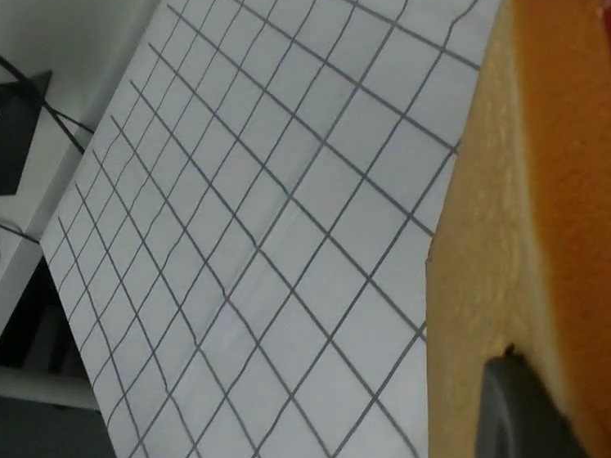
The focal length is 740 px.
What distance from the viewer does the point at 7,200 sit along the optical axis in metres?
0.828

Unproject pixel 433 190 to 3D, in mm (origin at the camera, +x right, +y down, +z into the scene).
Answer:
(70, -21, 412)

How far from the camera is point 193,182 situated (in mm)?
609

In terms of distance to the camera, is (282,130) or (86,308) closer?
(282,130)

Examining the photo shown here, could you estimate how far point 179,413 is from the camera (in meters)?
0.519

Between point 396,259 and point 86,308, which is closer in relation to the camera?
point 396,259

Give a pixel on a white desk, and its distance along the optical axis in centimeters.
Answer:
[16,251], 76.1 centimeters

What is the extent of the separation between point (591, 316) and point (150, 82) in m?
0.685

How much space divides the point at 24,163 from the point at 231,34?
1.089 feet

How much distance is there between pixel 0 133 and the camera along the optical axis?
897 millimetres

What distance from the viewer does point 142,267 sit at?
0.629m

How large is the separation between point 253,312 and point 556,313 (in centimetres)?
39.4

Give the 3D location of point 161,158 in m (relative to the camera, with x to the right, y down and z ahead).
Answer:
(-0.130, -0.064, 0.667)

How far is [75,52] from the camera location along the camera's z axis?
83.0 cm

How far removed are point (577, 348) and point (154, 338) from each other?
0.506m

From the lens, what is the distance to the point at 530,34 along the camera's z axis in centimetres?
11.8

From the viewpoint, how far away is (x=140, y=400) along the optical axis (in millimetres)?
564

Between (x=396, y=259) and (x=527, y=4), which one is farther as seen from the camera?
(x=396, y=259)
